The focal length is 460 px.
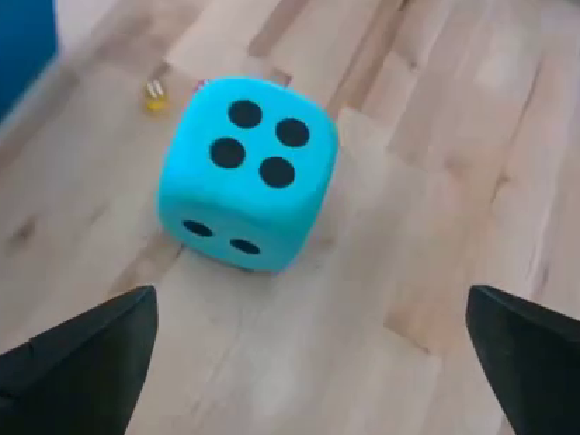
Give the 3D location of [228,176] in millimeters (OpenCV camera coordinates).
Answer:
(-29, -19, 214)

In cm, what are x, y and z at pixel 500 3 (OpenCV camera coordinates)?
(20.2, -20.6, 44.2)

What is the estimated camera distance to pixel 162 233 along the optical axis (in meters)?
0.277

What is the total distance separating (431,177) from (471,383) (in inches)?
5.70

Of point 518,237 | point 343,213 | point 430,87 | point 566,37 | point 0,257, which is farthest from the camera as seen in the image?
point 566,37

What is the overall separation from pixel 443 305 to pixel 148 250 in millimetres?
192

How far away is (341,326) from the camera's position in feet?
0.916

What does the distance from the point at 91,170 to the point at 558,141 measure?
36.5 cm

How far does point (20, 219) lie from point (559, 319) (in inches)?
10.77

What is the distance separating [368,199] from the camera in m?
0.320

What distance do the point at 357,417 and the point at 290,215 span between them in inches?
5.10

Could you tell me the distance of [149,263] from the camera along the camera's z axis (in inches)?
10.57

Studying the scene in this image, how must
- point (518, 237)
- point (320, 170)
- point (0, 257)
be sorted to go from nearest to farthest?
point (320, 170)
point (0, 257)
point (518, 237)

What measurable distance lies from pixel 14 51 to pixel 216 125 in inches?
5.98

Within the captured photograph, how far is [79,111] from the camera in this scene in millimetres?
297

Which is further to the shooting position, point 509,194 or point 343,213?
point 509,194

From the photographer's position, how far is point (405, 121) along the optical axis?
35.6cm

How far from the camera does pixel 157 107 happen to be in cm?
31.0

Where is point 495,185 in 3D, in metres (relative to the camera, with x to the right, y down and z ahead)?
(0.156, -0.024, 0.351)

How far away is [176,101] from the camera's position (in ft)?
1.041

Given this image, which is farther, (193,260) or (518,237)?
(518,237)

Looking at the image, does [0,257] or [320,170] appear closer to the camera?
[320,170]

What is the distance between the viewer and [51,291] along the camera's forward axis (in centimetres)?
25.0
